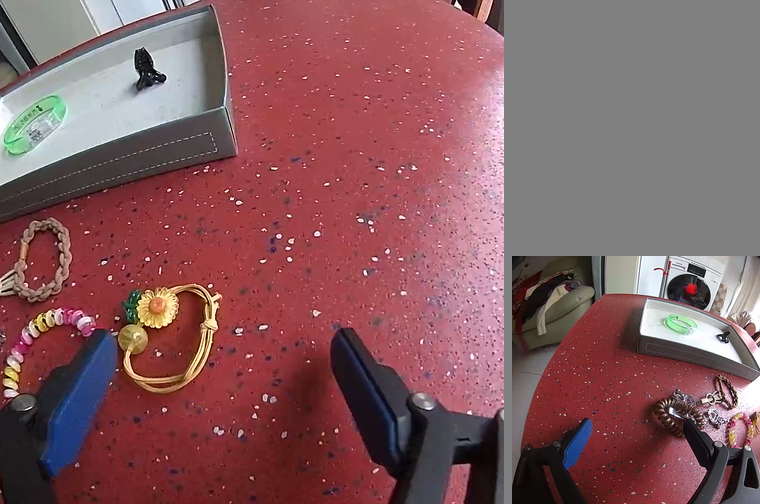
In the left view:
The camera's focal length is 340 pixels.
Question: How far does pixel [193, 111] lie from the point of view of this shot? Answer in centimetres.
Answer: ~22.4 centimetres

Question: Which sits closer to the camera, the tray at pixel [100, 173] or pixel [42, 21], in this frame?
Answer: The tray at pixel [100, 173]

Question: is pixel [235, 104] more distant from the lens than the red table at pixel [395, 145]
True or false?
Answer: True

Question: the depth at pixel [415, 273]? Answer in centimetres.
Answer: ~13.8 centimetres

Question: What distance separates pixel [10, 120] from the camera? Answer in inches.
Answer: ~12.2 inches

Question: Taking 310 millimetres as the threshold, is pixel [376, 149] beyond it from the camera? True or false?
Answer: False

